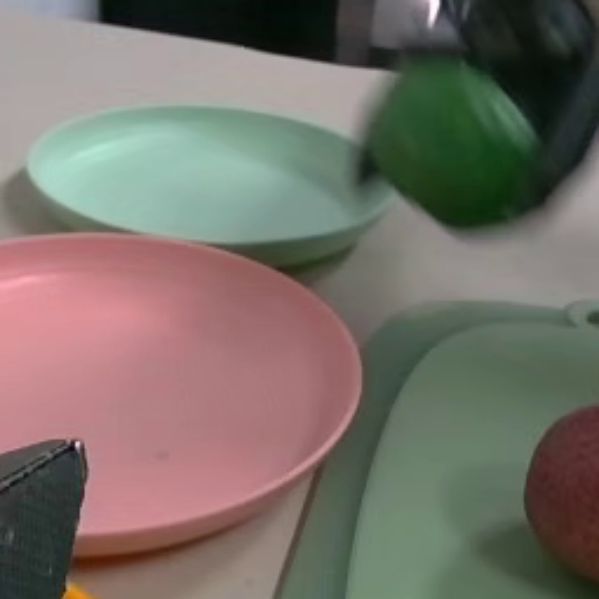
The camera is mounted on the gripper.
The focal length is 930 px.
narrower than 0.03 m, the green fruit at pixel <452, 139>?
A. No
B. Yes
-> A.
What's the distance from my viewpoint to the green fruit at pixel <452, 139>?
A. 0.22 m
B. 0.31 m
-> B.
